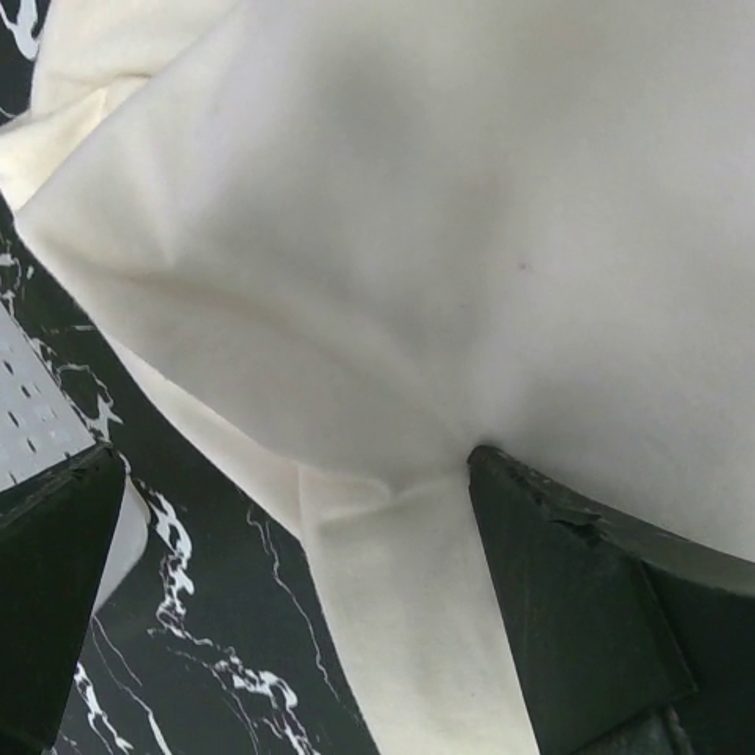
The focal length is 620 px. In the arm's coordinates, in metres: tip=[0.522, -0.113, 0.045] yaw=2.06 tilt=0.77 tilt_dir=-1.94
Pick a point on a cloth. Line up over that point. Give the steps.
Cloth: pixel (381, 236)
Going straight down, the gripper lands at: (301, 459)
Gap right in the picture ≈ 0.019 m
Gap up in the picture ≈ 0.055 m
Picture right, in the arm's axes = (cos(yaw), sin(yaw)) = (cos(2.06), sin(2.06)) = (-0.470, 0.883)
Picture up, in the arm's axes = (-sin(yaw), cos(yaw)) = (-0.883, -0.470)
Move = gap right · picture right + gap up · picture up = 0.019 · (-0.470, 0.883) + 0.055 · (-0.883, -0.470) = (-0.057, -0.009) m
Target = tip + move = (0.522, -0.113) + (-0.057, -0.009) = (0.465, -0.122) m
Distance to move = √((-0.057)² + (-0.009)²) = 0.058 m
Lined up before moving (within 0.02 m)? 0.058 ≥ 0.02, so no
